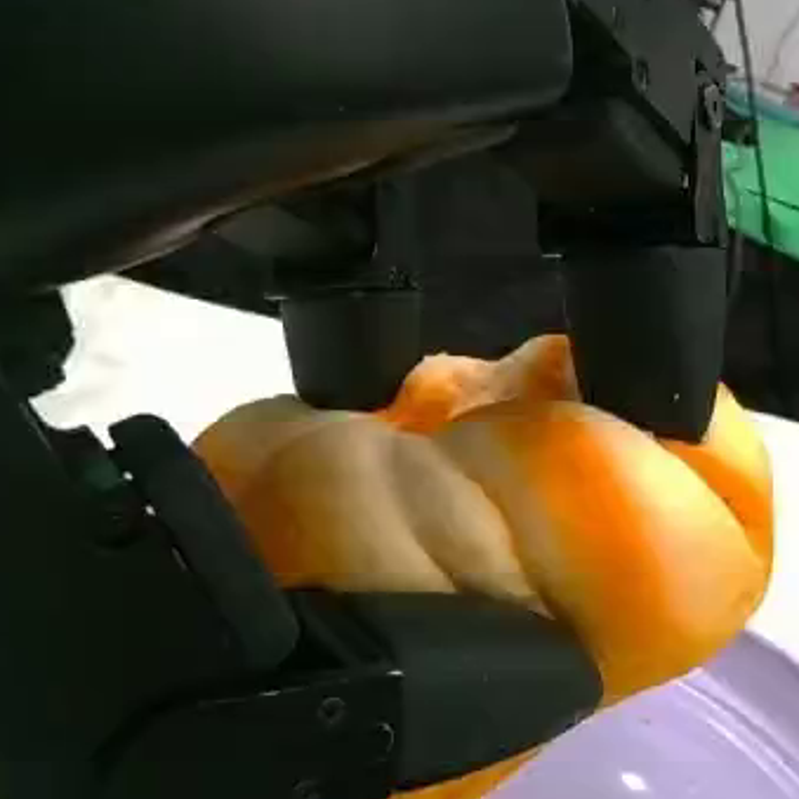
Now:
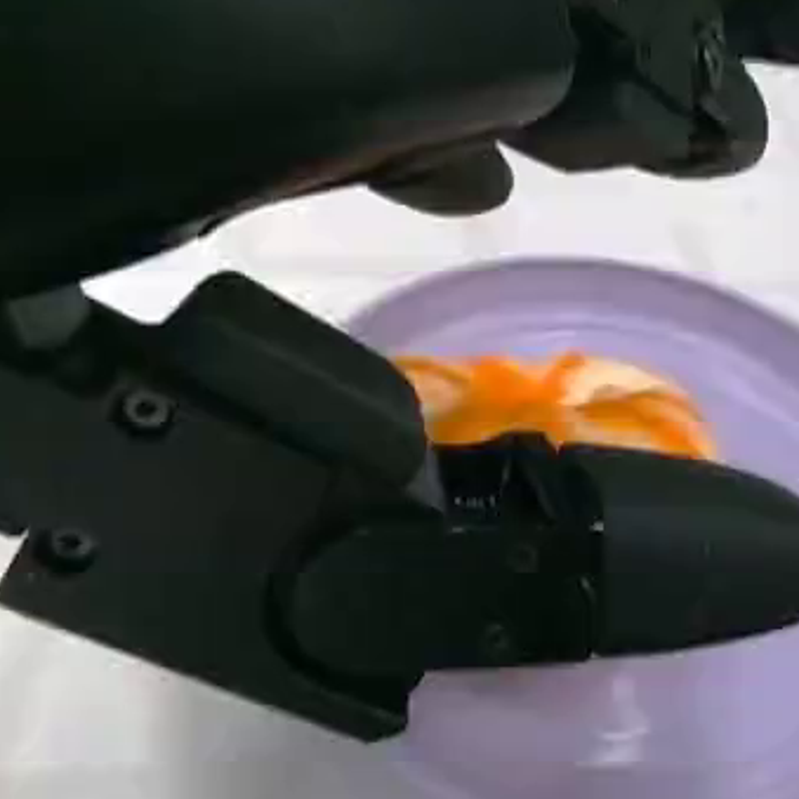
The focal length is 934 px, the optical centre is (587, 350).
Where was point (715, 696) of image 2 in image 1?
out of view
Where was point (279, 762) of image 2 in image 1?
out of view
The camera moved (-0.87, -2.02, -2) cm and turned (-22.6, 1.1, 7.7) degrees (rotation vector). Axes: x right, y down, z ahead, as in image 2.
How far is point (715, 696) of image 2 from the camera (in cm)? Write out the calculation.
Match in image 1: out of view, so can't triangulate
Depth by eye: about 23.7 cm
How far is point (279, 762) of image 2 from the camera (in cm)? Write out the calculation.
Match in image 1: out of view, so can't triangulate
Depth by eye: about 20.5 cm
